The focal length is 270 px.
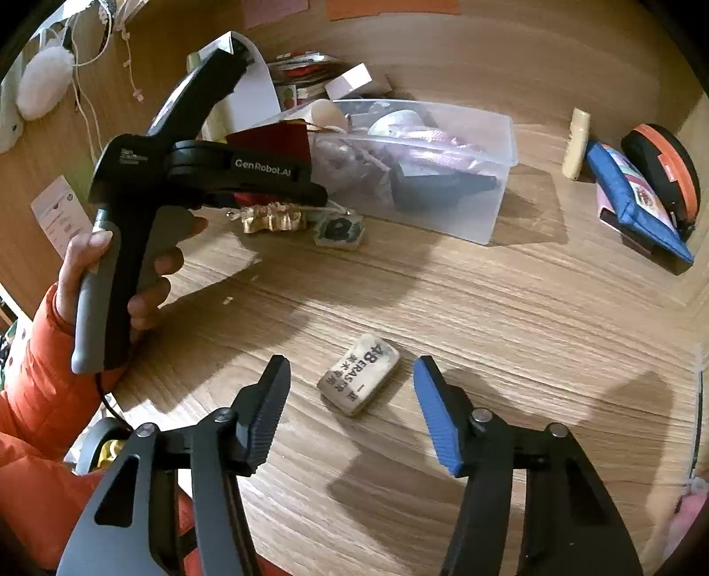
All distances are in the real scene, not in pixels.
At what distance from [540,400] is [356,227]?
0.169 metres

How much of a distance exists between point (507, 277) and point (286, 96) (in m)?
0.366

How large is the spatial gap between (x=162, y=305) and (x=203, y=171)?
0.138m

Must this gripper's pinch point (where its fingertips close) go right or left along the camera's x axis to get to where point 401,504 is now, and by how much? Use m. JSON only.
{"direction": "right", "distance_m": 0.021}

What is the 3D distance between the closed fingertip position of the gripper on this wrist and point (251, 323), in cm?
7.8

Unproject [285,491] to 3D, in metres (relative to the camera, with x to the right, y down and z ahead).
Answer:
(-0.030, 0.091, 0.100)

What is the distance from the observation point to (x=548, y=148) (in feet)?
0.917

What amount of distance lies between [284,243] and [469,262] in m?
0.144

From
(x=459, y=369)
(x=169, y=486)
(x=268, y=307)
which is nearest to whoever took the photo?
(x=169, y=486)

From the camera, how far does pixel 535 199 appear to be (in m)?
0.229

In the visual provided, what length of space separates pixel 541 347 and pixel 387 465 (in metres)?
0.108

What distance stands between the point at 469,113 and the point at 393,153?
15.6 centimetres

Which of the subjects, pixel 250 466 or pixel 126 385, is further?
pixel 126 385

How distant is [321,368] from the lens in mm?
143

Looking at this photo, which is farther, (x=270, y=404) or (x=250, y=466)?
(x=270, y=404)

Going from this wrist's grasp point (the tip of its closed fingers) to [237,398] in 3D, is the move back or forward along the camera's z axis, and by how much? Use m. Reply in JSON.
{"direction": "back", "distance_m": 0.045}

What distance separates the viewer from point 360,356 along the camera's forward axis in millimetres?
133

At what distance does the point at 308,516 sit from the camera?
9.2 centimetres

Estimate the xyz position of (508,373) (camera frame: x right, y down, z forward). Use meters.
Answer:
(0.084, 0.042, 0.125)

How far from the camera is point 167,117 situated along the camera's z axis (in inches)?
3.79

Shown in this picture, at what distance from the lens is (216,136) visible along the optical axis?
361mm

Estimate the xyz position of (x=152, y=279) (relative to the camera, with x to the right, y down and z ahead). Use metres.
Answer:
(-0.118, -0.009, 0.132)

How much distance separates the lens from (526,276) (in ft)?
0.542

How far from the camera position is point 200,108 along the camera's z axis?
11.0cm

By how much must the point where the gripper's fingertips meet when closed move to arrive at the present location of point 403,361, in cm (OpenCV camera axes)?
(2.7, -0.1, 1.0)

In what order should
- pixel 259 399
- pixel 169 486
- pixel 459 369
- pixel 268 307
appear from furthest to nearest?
pixel 268 307, pixel 459 369, pixel 259 399, pixel 169 486
